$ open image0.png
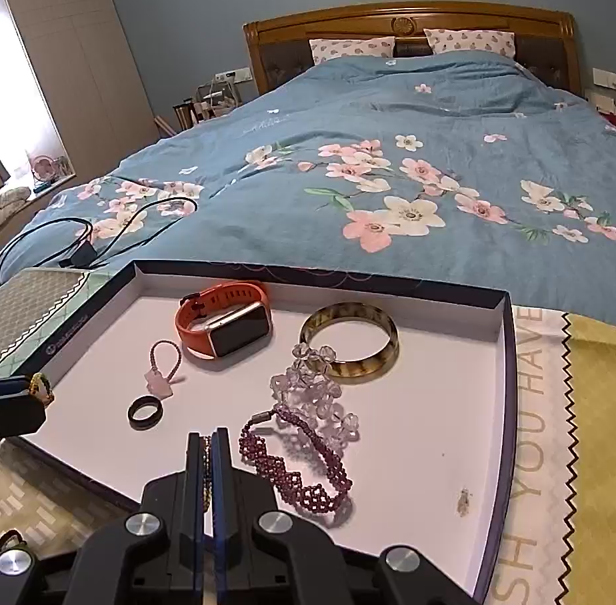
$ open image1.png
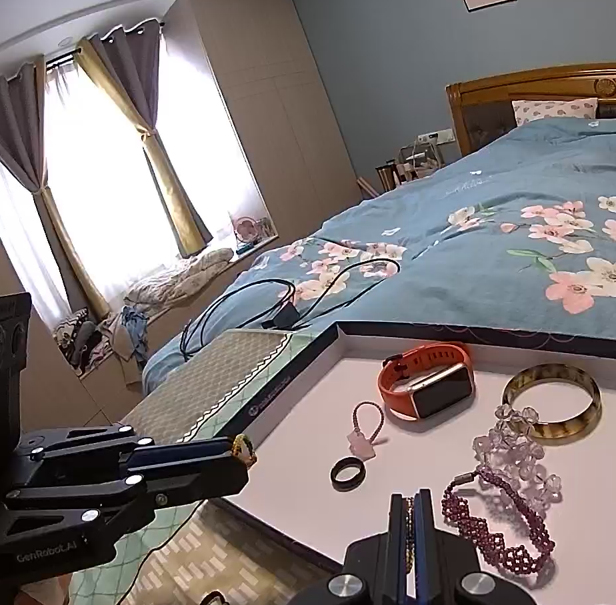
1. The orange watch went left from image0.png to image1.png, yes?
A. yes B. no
B.
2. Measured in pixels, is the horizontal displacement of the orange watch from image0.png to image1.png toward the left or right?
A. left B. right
B.
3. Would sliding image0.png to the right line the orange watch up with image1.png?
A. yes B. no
A.
